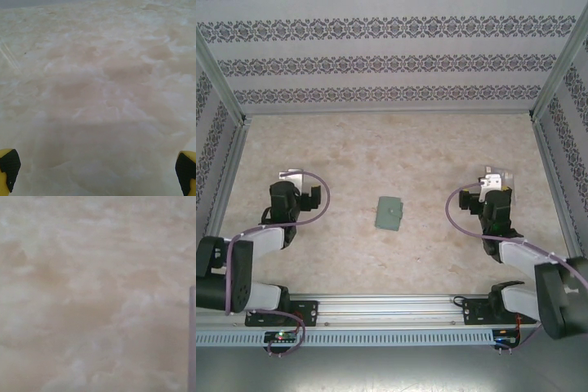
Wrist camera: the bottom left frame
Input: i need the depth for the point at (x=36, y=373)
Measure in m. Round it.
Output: The range from the camera to the point at (x=36, y=373) is 0.22 metres.
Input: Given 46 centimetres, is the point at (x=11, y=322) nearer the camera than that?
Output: Yes
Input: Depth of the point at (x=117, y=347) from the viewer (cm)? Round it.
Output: From the lens, the point at (x=117, y=347) is about 23 centimetres away.
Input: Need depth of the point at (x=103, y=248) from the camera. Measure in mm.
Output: From where the picture was taken, the point at (x=103, y=248) is about 317 millimetres away.
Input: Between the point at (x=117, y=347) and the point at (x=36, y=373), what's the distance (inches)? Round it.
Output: The point at (x=117, y=347) and the point at (x=36, y=373) are 2 inches apart.
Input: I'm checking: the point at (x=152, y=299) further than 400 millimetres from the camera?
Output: No
